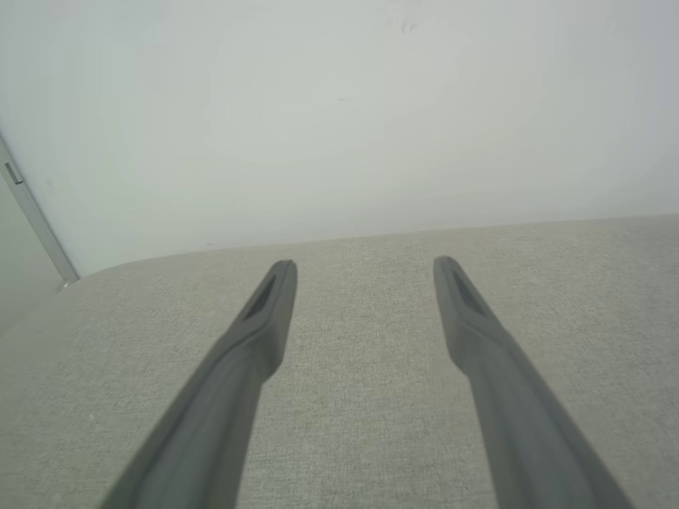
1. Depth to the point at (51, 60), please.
Approximately 55.1 cm.
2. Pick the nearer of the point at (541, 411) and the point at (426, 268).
The point at (541, 411).
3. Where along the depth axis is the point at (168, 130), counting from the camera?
Approximately 59.2 cm.
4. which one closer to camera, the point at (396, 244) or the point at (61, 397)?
The point at (61, 397).
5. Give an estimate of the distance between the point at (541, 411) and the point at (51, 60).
Approximately 75.9 cm.
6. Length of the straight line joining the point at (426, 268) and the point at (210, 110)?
Approximately 43.7 cm.
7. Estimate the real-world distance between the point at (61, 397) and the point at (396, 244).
Approximately 34.1 cm.
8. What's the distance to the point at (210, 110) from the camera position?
Approximately 56.9 cm.
